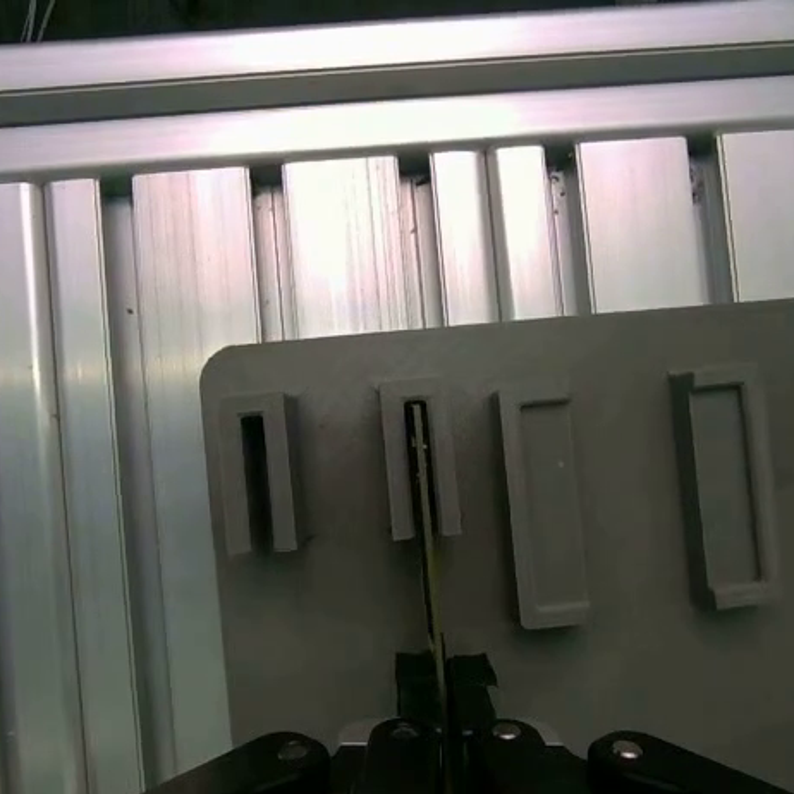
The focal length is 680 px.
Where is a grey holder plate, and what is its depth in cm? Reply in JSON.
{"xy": [757, 686], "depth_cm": 17.3}
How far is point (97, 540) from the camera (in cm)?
17.7
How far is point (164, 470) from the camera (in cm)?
17.8
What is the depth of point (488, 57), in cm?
18.4
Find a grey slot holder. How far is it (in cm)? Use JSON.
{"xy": [719, 408], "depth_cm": 16.9}
